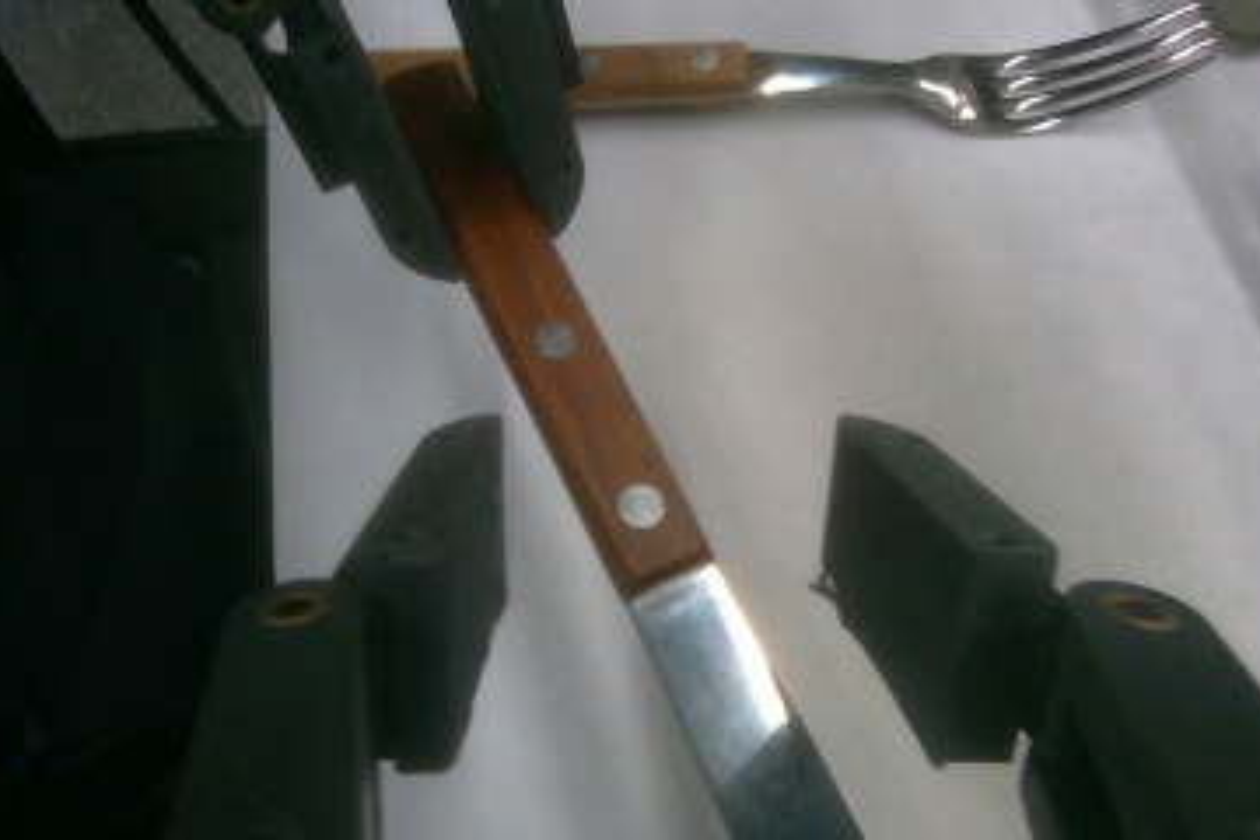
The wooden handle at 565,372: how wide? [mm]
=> 14 mm
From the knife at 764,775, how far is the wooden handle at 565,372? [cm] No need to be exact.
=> 6 cm
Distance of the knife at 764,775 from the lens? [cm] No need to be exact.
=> 8 cm
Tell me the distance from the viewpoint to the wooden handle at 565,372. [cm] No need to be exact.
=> 11 cm
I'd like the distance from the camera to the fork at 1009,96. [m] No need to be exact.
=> 0.18 m
